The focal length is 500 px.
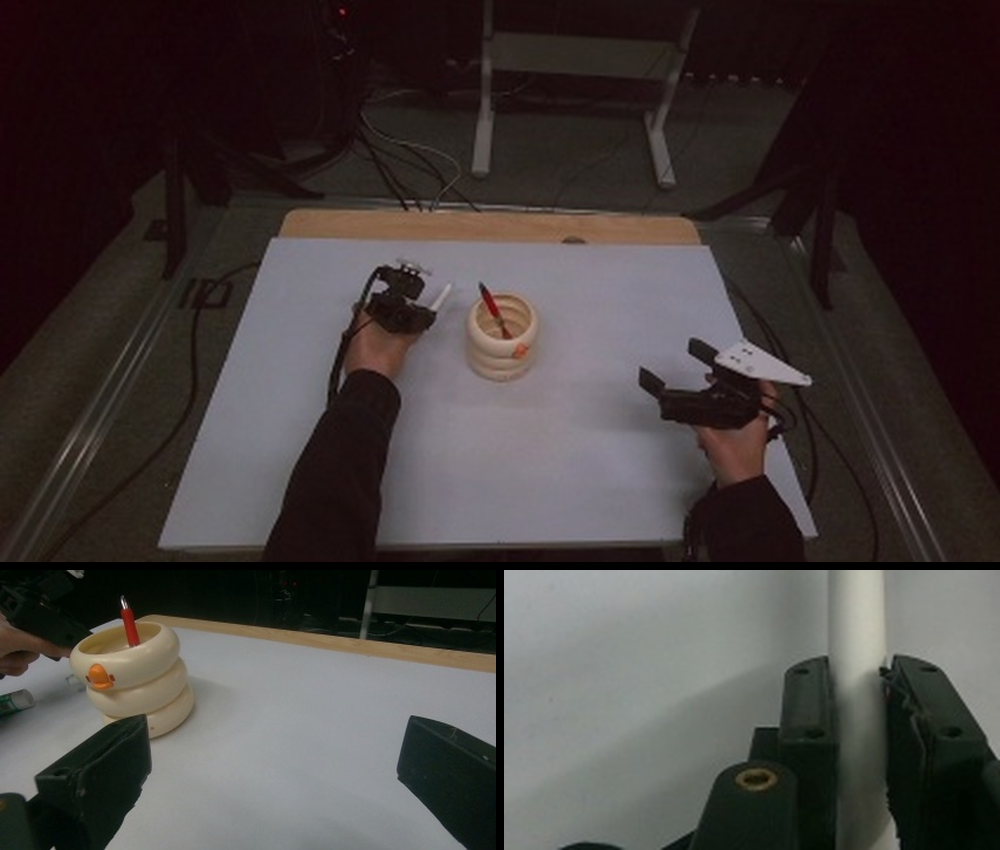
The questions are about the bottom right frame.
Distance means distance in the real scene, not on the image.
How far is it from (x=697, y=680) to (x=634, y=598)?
30 millimetres

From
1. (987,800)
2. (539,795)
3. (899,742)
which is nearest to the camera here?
(987,800)

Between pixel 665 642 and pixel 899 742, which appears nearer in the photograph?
pixel 899 742

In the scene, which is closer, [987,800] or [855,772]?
[987,800]

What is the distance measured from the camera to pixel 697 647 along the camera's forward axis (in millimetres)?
139

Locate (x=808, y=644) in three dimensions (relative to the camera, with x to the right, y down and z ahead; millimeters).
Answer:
(16, -18, 137)

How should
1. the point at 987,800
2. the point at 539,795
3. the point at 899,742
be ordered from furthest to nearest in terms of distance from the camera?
the point at 539,795, the point at 899,742, the point at 987,800

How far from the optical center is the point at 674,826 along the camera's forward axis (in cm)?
12.7

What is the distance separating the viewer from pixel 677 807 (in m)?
0.13

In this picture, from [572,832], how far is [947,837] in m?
0.09

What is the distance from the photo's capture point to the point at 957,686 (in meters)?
0.13

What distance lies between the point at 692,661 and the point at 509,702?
4.8cm

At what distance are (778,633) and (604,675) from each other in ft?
0.16

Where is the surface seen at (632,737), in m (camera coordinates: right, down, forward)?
(-0.030, 0.007, 0.134)

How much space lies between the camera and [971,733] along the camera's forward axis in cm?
7.4

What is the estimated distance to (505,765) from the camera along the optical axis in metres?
0.13

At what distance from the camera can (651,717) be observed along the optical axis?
13.5cm

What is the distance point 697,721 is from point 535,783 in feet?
0.14

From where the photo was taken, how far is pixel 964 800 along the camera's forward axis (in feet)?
0.24

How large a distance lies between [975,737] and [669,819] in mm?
80

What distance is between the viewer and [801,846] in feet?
0.27

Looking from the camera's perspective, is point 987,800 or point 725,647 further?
point 725,647

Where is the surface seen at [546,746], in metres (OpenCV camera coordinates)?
(-0.051, 0.009, 0.135)
